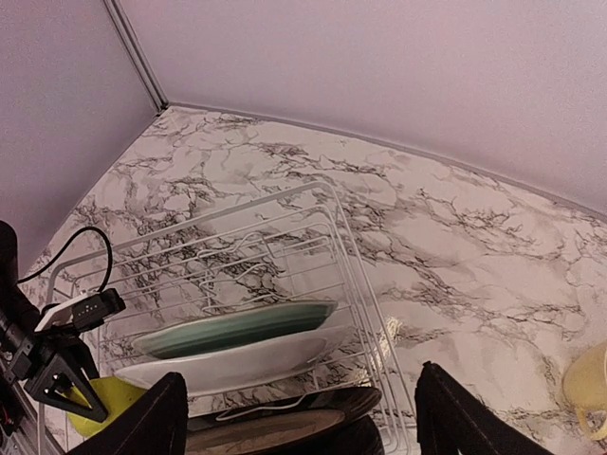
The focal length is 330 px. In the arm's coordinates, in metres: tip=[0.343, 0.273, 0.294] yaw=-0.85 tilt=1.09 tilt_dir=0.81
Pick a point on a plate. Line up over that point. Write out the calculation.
Plate: pixel (211, 334)
Going straight down, the gripper lands at: (325, 409)
Error right in the image ≈ -0.073 m
Error up in the image ≈ 0.049 m
Image right, in the arm's axes = (cos(yaw), sin(yaw)) = (cos(-0.85), sin(-0.85)) = (0.660, -0.751)
Image up, in the arm's axes = (-sin(yaw), cos(yaw)) = (0.751, 0.660)
Move = error right × image right + error up × image up = -0.073 × (0.660, -0.751) + 0.049 × (0.751, 0.660) = (-0.011, 0.087) m
Target = tip + move = (0.343, 0.273) + (-0.011, 0.087) = (0.332, 0.360) m
Length of the move = √((-0.011)² + 0.087²) = 0.088 m
Lined up before moving (within 0.02 m)? 0.088 ≥ 0.02, so no
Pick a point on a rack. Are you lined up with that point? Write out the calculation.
Rack: pixel (272, 248)
Going straight down, the gripper lands at: (325, 409)
Error right in the image ≈ -0.081 m
Error up in the image ≈ 0.236 m
Image right, in the arm's axes = (cos(yaw), sin(yaw)) = (cos(-0.85), sin(-0.85)) = (0.660, -0.751)
Image up, in the arm's axes = (-sin(yaw), cos(yaw)) = (0.751, 0.660)
Move = error right × image right + error up × image up = -0.081 × (0.660, -0.751) + 0.236 × (0.751, 0.660) = (0.124, 0.217) m
Target = tip + move = (0.343, 0.273) + (0.124, 0.217) = (0.467, 0.490) m
Length of the move = √(0.124² + 0.217²) = 0.250 m
Lined up (within 0.02 m)? 0.250 ≥ 0.02, so no
